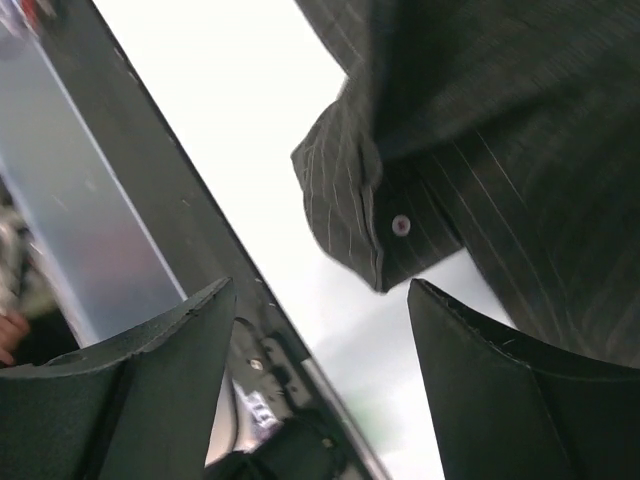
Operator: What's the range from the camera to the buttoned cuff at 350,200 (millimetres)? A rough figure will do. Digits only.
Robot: 184
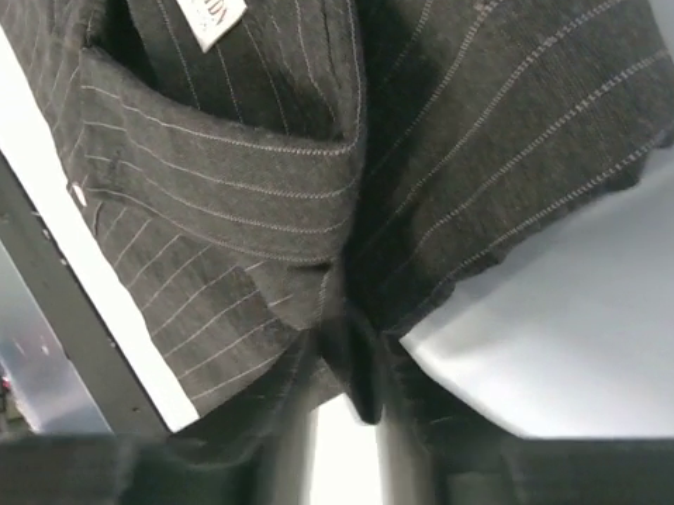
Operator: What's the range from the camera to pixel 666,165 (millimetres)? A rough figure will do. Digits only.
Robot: 120
